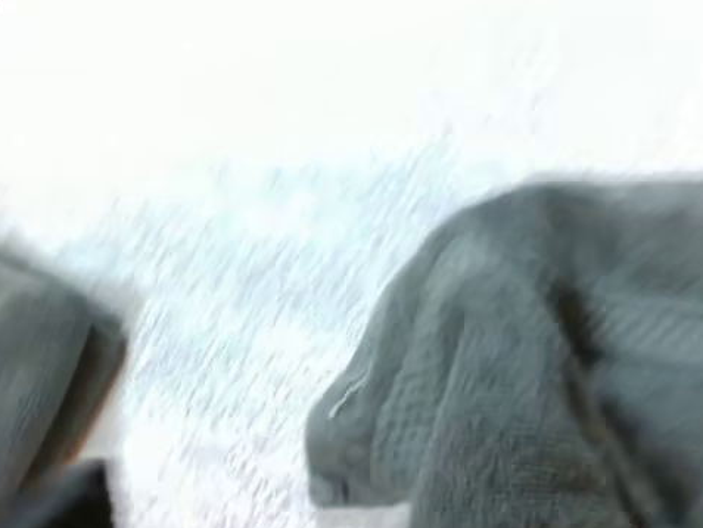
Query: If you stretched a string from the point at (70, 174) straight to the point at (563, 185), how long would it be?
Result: 28 cm.
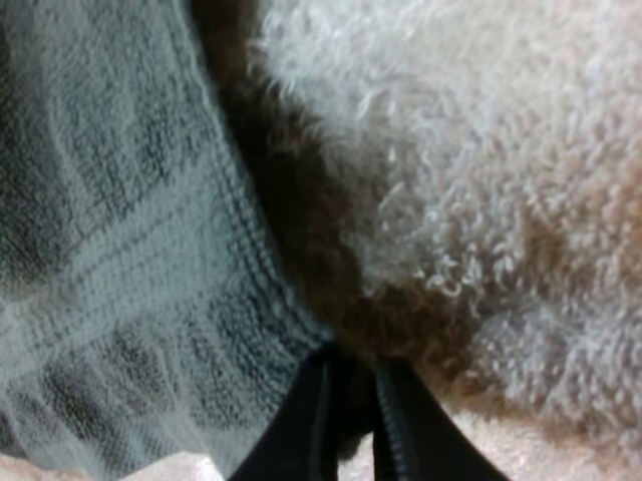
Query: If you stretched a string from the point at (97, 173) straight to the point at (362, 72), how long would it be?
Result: 8 cm.
